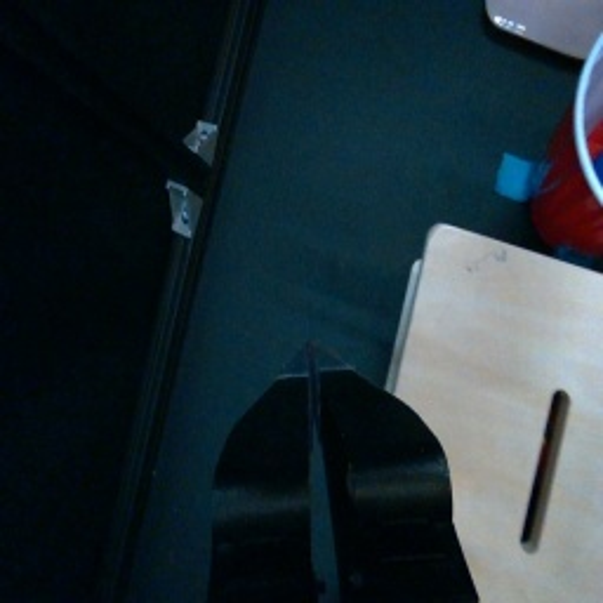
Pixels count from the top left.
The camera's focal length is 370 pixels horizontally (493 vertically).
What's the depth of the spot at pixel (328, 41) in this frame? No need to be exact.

It's roughly 32 cm from the lens.

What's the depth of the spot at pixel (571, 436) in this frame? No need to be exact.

It's roughly 18 cm from the lens.

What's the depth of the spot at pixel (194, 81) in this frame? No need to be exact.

It's roughly 30 cm from the lens.

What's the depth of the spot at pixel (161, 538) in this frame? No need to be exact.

It's roughly 34 cm from the lens.

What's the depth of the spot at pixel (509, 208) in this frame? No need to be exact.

It's roughly 28 cm from the lens.

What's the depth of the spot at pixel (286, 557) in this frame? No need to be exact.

It's roughly 7 cm from the lens.

